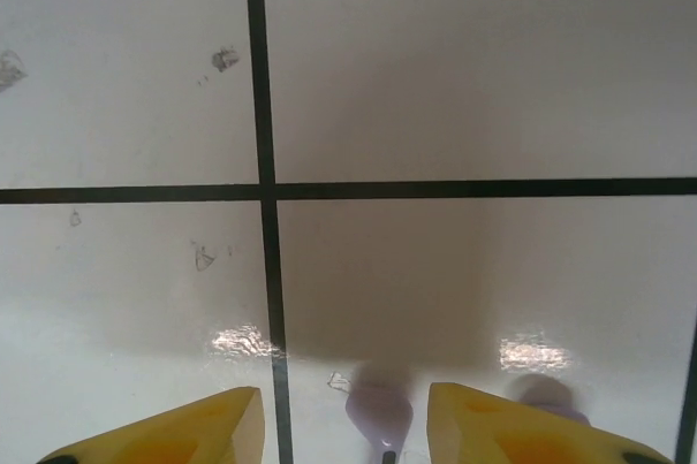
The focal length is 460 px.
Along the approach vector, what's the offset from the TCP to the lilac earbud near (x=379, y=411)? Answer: 1.8 centimetres.
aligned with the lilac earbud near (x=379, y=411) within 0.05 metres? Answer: Yes.
